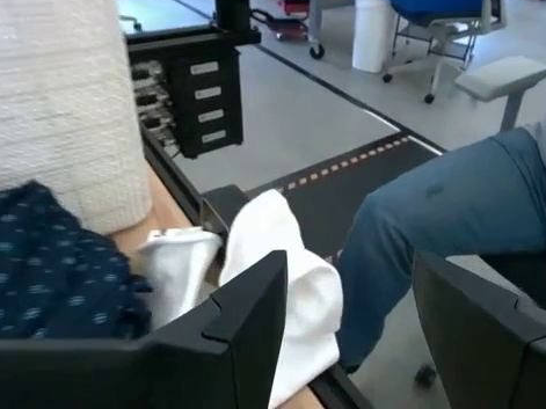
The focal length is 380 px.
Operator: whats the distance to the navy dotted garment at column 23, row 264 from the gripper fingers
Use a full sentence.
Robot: The straight-line distance between the gripper tips and the navy dotted garment at column 23, row 264 is 15.8 cm.
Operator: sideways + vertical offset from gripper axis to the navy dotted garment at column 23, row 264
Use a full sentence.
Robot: The alignment correction needed for the navy dotted garment at column 23, row 264 in the end effector's frame is 14.6 cm left and 2.9 cm down.
